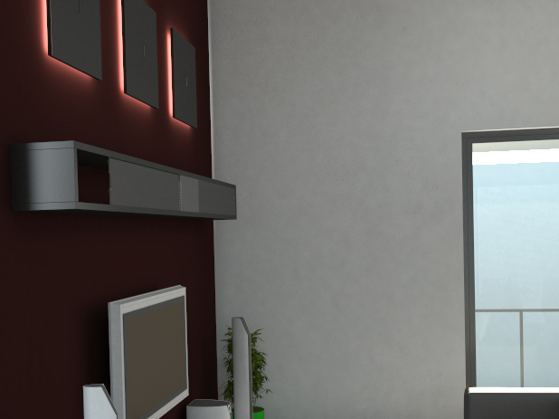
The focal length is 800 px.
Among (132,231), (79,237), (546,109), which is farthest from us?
(546,109)

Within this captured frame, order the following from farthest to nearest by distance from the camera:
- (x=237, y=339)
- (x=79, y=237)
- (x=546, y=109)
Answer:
(x=546, y=109), (x=237, y=339), (x=79, y=237)

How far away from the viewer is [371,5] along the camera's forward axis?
24.1ft

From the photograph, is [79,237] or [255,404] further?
[255,404]

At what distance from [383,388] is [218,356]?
154 centimetres

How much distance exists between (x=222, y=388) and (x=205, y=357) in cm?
57

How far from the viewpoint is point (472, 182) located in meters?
7.26

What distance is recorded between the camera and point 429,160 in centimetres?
722

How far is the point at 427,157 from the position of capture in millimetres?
7224

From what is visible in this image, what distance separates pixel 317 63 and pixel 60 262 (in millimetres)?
3993

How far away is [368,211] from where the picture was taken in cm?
728

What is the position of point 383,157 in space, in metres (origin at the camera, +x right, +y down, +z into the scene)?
(0.93, -0.46, 7.28)

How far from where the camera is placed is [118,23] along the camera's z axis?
505cm

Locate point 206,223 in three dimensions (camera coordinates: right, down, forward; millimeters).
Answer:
(-658, 131, 7219)

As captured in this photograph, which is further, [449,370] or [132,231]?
[449,370]

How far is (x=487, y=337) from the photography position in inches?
284

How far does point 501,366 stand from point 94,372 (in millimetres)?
4113

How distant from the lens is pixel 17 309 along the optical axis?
3544 mm

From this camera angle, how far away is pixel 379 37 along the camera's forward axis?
7.31 m

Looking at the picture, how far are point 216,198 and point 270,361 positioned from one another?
1892mm

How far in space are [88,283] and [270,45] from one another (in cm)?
374

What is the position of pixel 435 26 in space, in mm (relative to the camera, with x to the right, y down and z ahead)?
(1362, -1597, 7245)

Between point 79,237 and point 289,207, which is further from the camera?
point 289,207
